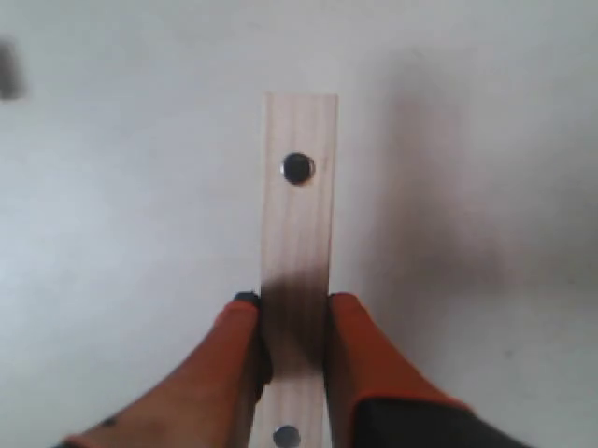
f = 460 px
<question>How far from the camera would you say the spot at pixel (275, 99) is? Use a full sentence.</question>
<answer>The distance from the camera to the spot at pixel (275, 99) is 9.6 centimeters.</answer>
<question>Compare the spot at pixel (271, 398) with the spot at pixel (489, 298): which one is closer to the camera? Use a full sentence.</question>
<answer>The nearer to the camera, of the spot at pixel (271, 398) and the spot at pixel (489, 298), is the spot at pixel (271, 398).</answer>
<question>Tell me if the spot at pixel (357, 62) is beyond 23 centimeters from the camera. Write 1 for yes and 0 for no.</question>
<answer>0</answer>
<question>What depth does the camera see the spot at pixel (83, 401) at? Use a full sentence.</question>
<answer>The camera is separated from the spot at pixel (83, 401) by 17.6 centimeters.</answer>
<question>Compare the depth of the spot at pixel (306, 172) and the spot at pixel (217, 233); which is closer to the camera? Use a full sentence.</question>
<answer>In the comparison between the spot at pixel (306, 172) and the spot at pixel (217, 233), the closer to the camera is the spot at pixel (306, 172).</answer>
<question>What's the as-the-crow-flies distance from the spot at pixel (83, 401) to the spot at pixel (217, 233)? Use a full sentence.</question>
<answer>Between the spot at pixel (83, 401) and the spot at pixel (217, 233), the distance is 8.6 centimeters.</answer>
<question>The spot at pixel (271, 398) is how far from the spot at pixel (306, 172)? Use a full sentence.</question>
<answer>In the real scene, the spot at pixel (306, 172) and the spot at pixel (271, 398) are separated by 4.6 centimeters, point to point.</answer>
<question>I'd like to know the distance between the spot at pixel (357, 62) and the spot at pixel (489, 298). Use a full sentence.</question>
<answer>Going straight from the spot at pixel (357, 62) to the spot at pixel (489, 298) covers 8.6 centimeters.</answer>
